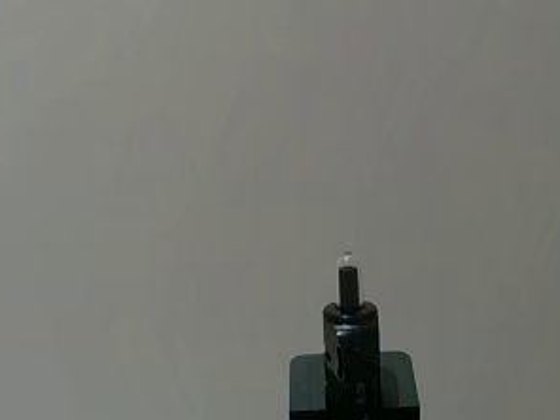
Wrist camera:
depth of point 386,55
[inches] 11.3 in
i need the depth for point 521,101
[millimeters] 263 mm
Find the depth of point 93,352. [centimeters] 40.8 cm
